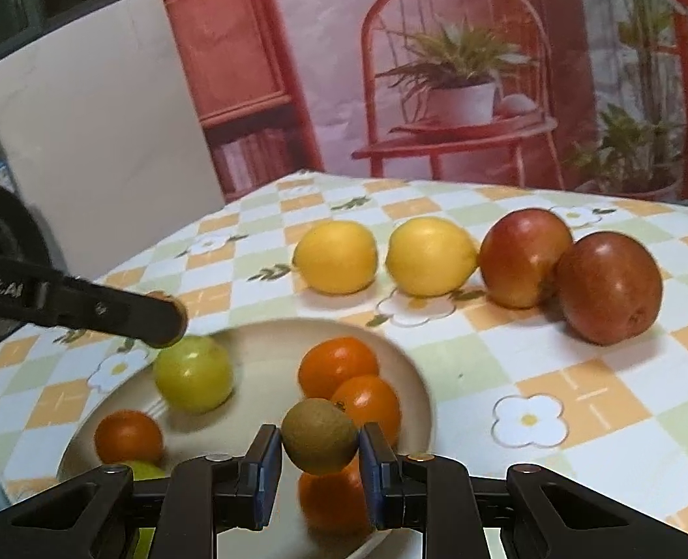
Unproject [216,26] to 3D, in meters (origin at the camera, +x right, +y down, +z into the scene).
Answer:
(-0.234, -0.486, 0.815)

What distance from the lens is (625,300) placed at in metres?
0.228

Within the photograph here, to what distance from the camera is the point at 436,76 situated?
0.906 m

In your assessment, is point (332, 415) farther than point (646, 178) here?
No

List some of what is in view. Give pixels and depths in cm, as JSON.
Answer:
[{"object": "green fruit", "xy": [193, 374], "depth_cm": 25.3}]

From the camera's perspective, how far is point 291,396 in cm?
26.8

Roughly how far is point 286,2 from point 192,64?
215 millimetres

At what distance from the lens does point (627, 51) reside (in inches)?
35.14

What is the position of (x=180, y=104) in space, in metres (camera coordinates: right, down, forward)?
(-0.411, -0.458, 1.148)

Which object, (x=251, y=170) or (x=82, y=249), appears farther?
(x=82, y=249)

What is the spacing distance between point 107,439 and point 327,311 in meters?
0.187

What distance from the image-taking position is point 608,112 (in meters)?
0.956

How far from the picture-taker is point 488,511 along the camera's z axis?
0.271 ft

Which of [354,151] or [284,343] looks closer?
[284,343]

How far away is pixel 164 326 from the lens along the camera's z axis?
187 millimetres

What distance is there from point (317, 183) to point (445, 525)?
0.641m

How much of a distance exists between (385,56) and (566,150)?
454mm

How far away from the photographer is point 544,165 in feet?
3.286
